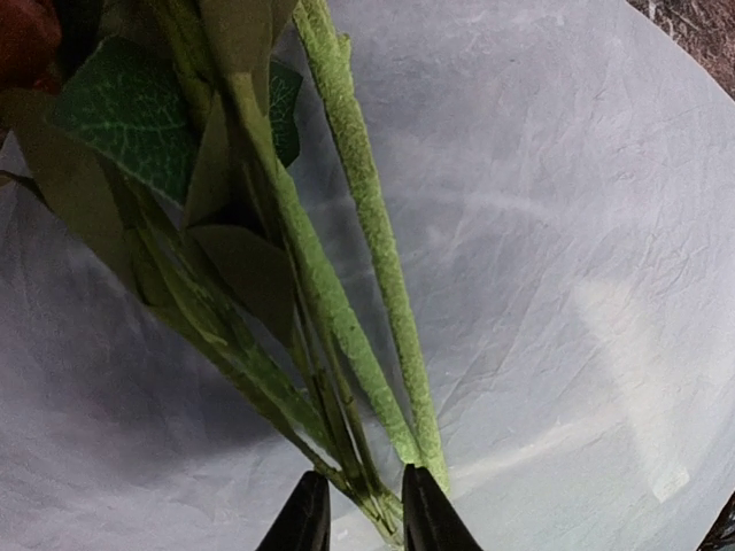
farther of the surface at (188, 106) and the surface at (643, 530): The surface at (643, 530)
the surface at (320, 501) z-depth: 7.6 cm
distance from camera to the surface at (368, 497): 11.1 cm
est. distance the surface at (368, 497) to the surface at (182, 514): 6.3 cm
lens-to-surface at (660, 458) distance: 16.2 cm
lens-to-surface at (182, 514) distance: 10.6 cm
